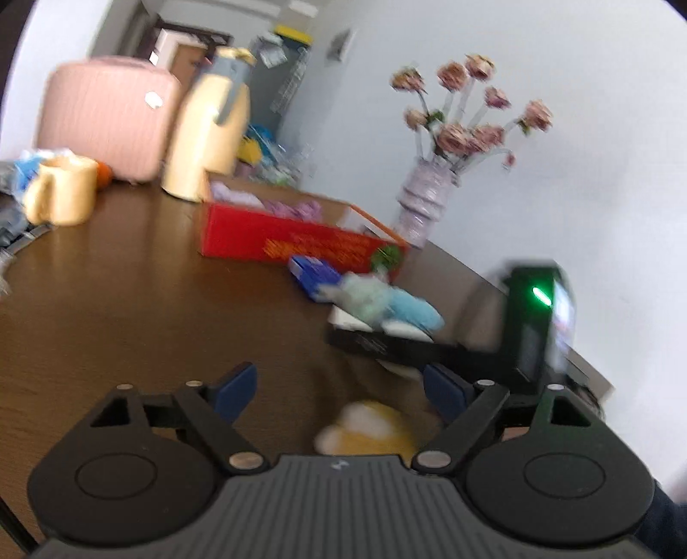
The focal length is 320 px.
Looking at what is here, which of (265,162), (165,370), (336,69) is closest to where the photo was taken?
(165,370)

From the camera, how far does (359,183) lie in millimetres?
1582

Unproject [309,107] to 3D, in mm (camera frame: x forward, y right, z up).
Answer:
(2318, -265, 1460)

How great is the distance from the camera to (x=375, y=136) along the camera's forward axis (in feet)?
4.93

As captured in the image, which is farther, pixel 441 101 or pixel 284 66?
pixel 284 66

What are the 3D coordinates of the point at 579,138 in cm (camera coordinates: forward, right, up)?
(62.2, 64.4, 40.1)

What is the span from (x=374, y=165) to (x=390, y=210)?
29.2 cm

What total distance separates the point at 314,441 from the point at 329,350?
0.373ft

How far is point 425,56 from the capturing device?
1.19 metres

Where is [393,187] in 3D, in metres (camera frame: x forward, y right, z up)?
(1.356, 0.225, 0.436)

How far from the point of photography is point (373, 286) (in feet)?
1.20

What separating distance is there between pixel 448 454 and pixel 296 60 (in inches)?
135.05

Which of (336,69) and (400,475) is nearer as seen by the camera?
(400,475)

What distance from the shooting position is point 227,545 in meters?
0.03

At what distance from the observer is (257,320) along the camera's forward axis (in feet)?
1.01

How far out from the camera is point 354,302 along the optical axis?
0.35 metres

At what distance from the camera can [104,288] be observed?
0.25m

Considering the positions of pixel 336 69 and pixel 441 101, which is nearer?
pixel 441 101

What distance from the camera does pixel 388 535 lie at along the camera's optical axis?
0.124 feet

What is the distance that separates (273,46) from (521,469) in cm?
341.2

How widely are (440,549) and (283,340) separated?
10.59 inches

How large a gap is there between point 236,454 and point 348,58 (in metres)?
2.45

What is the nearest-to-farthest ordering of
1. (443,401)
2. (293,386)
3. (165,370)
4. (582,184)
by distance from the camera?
(443,401) < (165,370) < (293,386) < (582,184)
